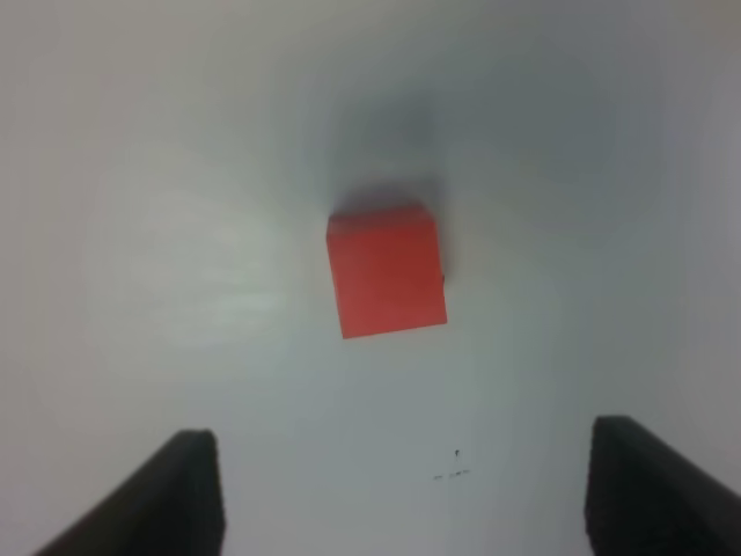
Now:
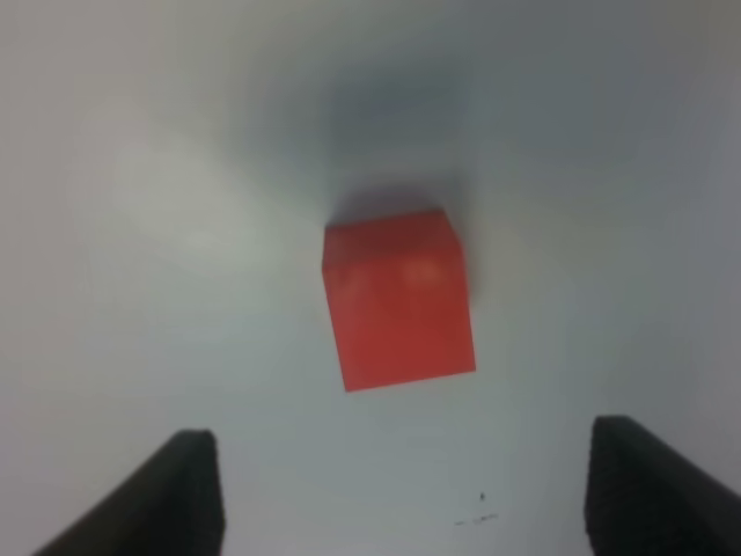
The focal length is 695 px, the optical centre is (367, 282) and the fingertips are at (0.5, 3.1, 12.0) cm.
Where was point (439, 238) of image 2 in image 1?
[419, 220]
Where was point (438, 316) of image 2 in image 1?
[417, 278]
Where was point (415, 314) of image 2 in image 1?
[399, 276]
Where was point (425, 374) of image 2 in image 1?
[407, 325]
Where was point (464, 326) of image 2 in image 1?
[438, 287]
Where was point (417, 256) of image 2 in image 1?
[401, 232]
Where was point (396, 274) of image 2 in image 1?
[384, 243]
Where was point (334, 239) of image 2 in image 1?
[335, 225]
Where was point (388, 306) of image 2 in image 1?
[378, 268]
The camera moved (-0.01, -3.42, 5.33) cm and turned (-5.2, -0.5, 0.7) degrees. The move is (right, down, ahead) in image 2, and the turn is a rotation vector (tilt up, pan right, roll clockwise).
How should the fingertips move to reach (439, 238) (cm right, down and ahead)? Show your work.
Match in image 1: (419, 220)
Lens distortion: small
Without the rotation = (419, 220) rotated by (5.2, 0.5, -0.7) degrees = (425, 155)
Shift in y = 155 − 238 = -83 px
Pixels from centre = 155 − 282 = -127 px
Depth = (focal length × move down − pixels from centre × move ahead) ÷ shift = (695 × (-3.42) − (-127) × 5.33) ÷ (-83) = (-2376.9 − (-676.91)) ÷ (-83) = -1699.99 ÷ (-83) = 20.5 cm
Right of the camera = (x − centre x) × depth ÷ focal length = (439 − 367) × 20.5 ÷ 695 = 2.1 cm
Down from the camera = (y − centre y) × depth ÷ focal length = (238 − 282) × 20.5 ÷ 695 = -1.3 cm
From the fingertips = (right, down, depth) − fingertips = (2.1, -1.3, 20.5) − (0.5, 3.1, 12.0) = (1.6, -4.4, 8.5) cm
Between the fingers? no
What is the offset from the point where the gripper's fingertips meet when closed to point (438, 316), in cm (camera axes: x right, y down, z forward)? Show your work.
Match in image 1: (417, 278)
Lens distortion: small
Without the rotation = (417, 278) rotated by (5.2, 0.5, -0.7) degrees = (423, 214)
Shift in y = 214 − 316 = -102 px
Pixels from centre = 214 − 282 = -68 px
Depth = (focal length × move down − pixels from centre × move ahead) ÷ shift = (695 × (-3.42) − (-68) × 5.33) ÷ (-102) = (-2376.9 − (-362.44)) ÷ (-102) = -2014.46 ÷ (-102) = 19.7 cm
Right of the camera = (x − centre x) × depth ÷ focal length = (438 − 367) × 19.7 ÷ 695 = 2.0 cm
Down from the camera = (y − centre y) × depth ÷ focal length = (316 − 282) × 19.7 ÷ 695 = 1.0 cm
From the fingertips = (right, down, depth) − fingertips = (2.0, 1.0, 19.7) − (0.5, 3.1, 12.0) = (1.5, -2.1, 7.7) cm
Between the fingers? no
